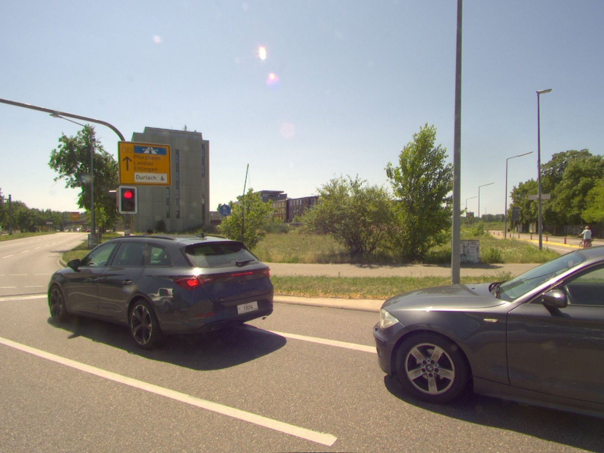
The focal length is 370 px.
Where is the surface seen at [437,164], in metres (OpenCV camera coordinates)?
(6.37, -2.78, 17.22)

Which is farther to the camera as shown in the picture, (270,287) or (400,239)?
(400,239)

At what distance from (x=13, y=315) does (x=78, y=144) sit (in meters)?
32.2

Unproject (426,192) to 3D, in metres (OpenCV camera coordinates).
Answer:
(5.69, -1.50, 16.69)

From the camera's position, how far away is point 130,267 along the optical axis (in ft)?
17.2

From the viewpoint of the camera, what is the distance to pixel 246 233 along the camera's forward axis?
815 inches

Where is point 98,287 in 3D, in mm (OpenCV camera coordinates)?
(-3013, 877, 5599)

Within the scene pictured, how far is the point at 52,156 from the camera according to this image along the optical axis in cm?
3276

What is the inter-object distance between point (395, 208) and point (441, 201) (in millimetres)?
2464

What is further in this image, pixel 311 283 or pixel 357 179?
pixel 357 179

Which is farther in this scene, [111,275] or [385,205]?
[385,205]

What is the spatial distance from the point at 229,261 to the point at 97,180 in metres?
33.0

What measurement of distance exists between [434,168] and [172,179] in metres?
11.6

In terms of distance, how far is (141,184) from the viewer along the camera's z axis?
1585 cm

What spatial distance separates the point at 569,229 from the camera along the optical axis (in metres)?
63.2

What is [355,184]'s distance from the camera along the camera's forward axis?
18178 millimetres

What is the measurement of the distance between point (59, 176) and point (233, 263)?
3698 centimetres

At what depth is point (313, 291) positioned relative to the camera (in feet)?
28.2

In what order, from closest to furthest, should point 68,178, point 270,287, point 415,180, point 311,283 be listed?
point 270,287 < point 311,283 < point 415,180 < point 68,178

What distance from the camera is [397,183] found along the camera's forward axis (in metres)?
17.9

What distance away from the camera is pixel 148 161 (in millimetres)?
13866

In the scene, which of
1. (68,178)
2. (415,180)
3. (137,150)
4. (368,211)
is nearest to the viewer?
(137,150)

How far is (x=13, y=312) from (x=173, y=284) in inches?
191
